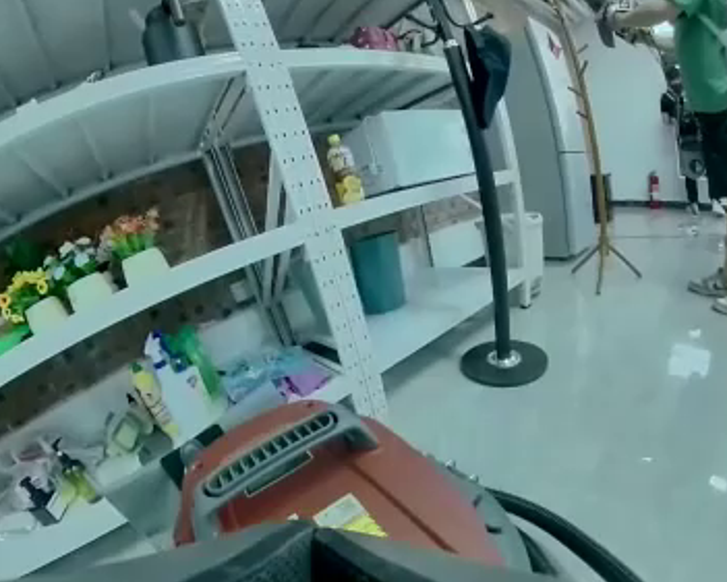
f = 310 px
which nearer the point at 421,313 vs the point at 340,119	The point at 421,313.
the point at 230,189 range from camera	118.3 cm.
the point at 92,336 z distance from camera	92.9 cm.
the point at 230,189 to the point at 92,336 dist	78.6 cm.
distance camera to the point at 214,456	22.9 cm.
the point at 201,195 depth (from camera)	119.1 cm.
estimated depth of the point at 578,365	92.6 cm.
